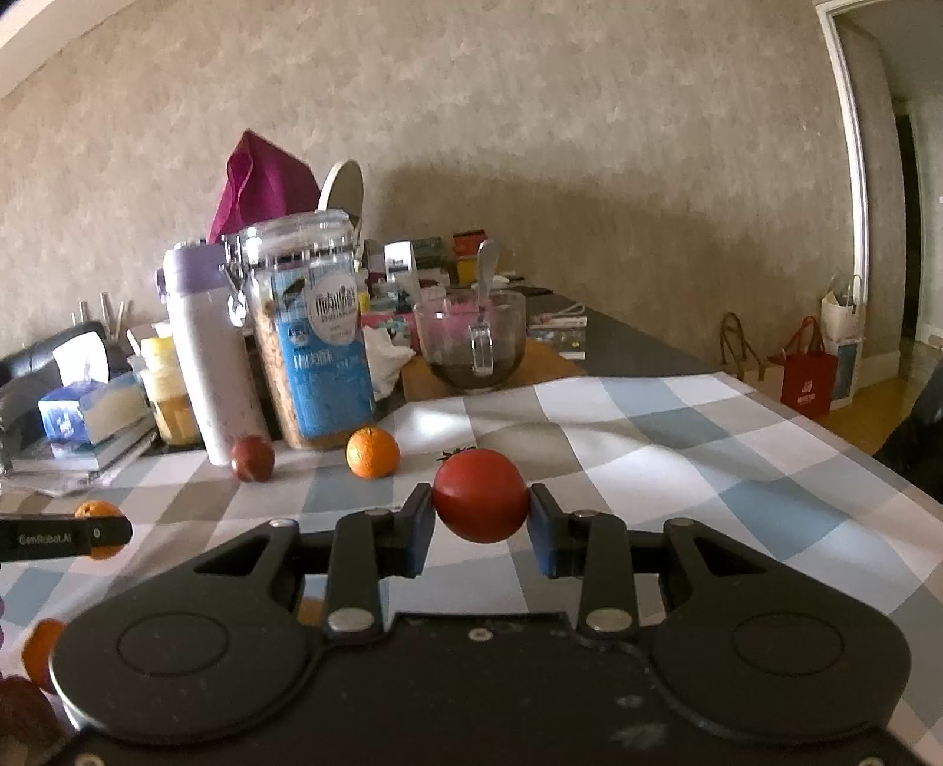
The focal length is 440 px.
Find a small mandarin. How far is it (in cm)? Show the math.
Pixel: (373, 452)
Opposite edges: (366, 427), (378, 479)
Apparent size = √((378 - 366)² + (479 - 427)²) = 53 px
True size ≈ 3.8 cm
Depth = focal length · true size / apparent size = 440 · 3.8 / 53 = 31.5 cm
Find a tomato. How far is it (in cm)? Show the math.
Pixel: (481, 495)
Opposite edges: (481, 448), (481, 543)
Apparent size = 543 - 448 = 95 px
True size ≈ 3.0 cm
Depth = focal length · true size / apparent size = 440 · 3.0 / 95 = 13.9 cm
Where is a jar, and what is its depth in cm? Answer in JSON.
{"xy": [313, 330], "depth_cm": 31.7}
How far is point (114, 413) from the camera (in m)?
0.38
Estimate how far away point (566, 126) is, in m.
1.31
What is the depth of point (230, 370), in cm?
32.6
